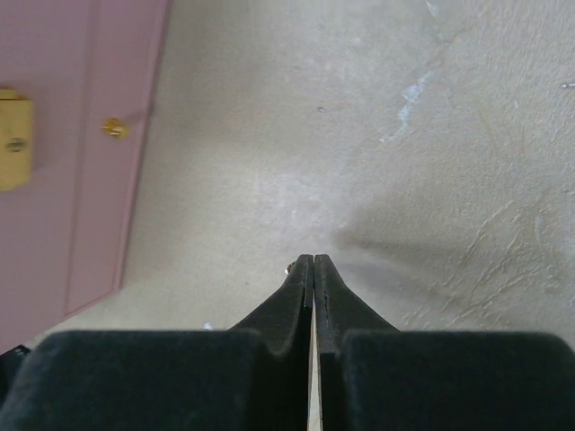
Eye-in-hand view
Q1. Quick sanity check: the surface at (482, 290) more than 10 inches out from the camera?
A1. No

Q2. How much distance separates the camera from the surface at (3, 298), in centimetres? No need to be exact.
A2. Close to 18 centimetres.

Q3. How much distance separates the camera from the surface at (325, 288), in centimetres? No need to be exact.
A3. It's 10 centimetres away.

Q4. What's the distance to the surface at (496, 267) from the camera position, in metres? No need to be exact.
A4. About 0.14 metres from the camera.

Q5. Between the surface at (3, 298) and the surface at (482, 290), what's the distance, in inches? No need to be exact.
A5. Just about 8 inches.

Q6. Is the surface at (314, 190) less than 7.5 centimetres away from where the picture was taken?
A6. No

